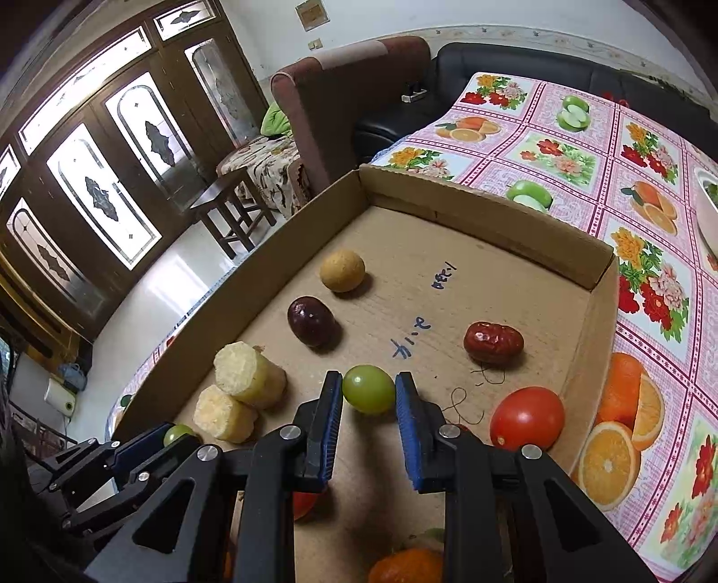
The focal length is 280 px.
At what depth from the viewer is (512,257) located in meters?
0.164

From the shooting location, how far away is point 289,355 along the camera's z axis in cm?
16.3

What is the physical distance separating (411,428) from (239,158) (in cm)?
240.1

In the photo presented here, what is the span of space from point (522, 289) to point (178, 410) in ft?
0.816

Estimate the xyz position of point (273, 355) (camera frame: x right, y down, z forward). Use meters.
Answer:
(-0.058, 0.030, 0.165)

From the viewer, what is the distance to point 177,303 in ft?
5.471

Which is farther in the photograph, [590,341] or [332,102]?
[332,102]

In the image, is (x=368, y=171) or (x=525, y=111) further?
(x=525, y=111)

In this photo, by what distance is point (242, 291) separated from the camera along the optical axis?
17.7cm

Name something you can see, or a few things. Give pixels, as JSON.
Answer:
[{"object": "table", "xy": [637, 189]}]

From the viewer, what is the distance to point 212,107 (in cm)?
192.4

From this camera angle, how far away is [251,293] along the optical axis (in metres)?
0.183

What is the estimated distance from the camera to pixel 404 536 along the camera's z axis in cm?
9.2

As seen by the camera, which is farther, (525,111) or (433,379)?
(525,111)

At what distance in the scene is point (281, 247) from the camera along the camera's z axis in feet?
0.618

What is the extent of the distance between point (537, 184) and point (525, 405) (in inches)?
8.20

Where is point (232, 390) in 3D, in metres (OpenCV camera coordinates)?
(-0.067, 0.041, 0.124)

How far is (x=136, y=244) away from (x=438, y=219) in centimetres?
308.1
